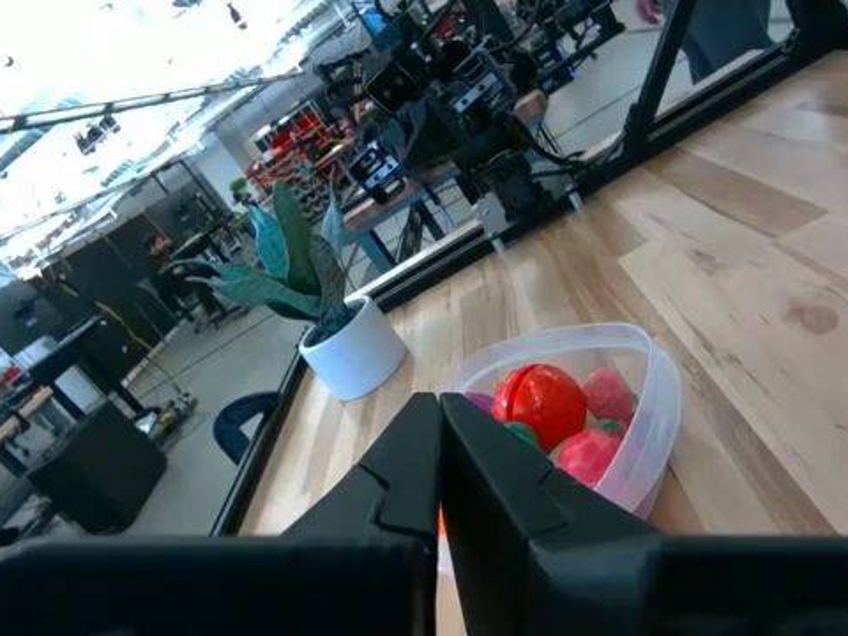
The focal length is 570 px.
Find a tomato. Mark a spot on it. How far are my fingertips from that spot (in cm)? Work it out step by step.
Where the fingertips would meet: at (448, 423), depth ≈ 11.0 cm
Tomato: at (541, 400), depth ≈ 31.7 cm
Ahead = object depth − fingertip depth = 31.7 − 11.0 = 20.7 cm
Right of the fingertips ≈ 7.1 cm
Down from the fingertips ≈ 2.3 cm
Distance = √(ahead² + right² + down²) = √(20.7² + 7.1² + 2.3²) = 22.0 cm
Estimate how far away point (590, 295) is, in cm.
48.5
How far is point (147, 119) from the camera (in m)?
4.57
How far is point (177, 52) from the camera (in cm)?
451.0
